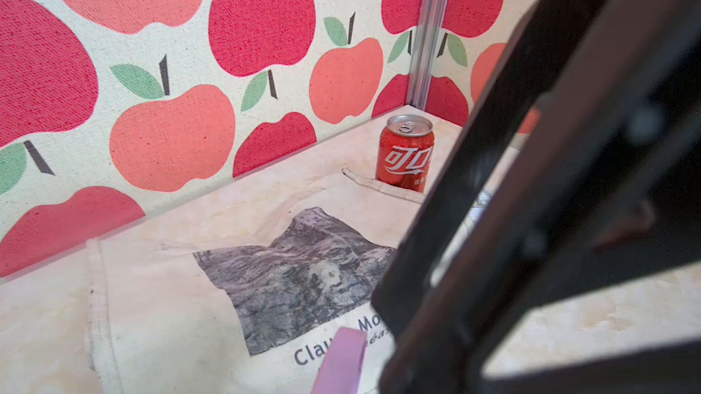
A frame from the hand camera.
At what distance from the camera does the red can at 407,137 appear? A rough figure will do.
43 cm
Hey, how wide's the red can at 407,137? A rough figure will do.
6 cm
